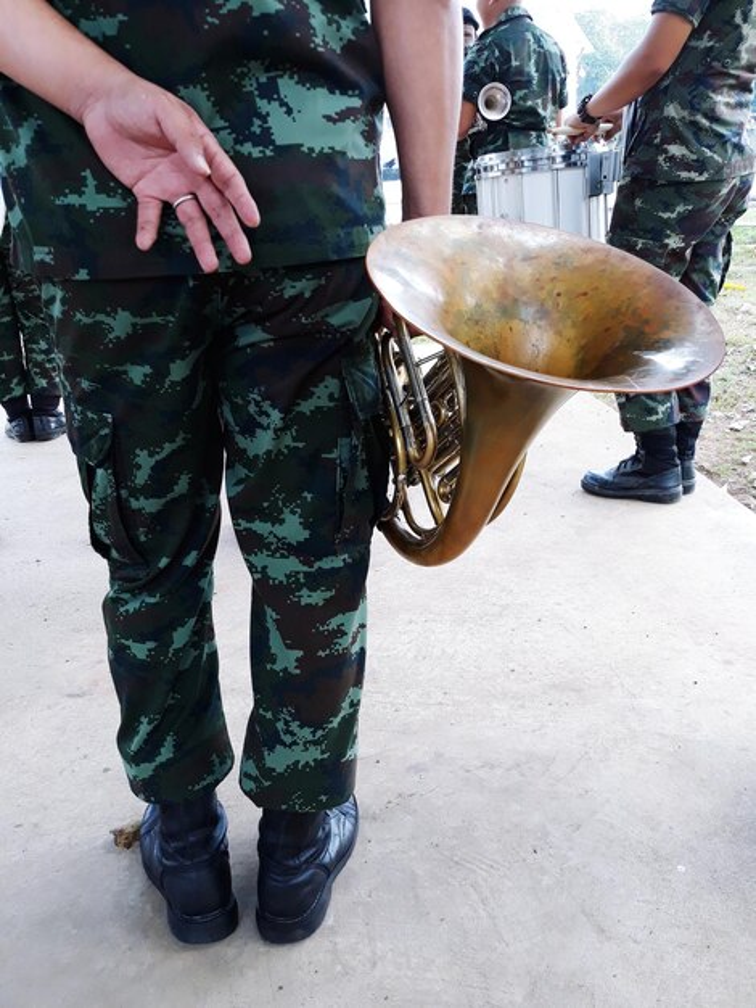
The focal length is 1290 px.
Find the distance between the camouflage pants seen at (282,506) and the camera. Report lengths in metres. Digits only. 1.462
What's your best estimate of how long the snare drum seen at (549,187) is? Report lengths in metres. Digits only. 0.358
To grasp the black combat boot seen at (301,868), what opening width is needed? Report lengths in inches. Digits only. 4.0
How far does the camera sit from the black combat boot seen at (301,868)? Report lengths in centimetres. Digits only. 161.1
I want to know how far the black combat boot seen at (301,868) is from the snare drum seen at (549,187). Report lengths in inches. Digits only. 87.0
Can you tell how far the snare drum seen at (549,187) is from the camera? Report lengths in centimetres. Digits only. 333.7
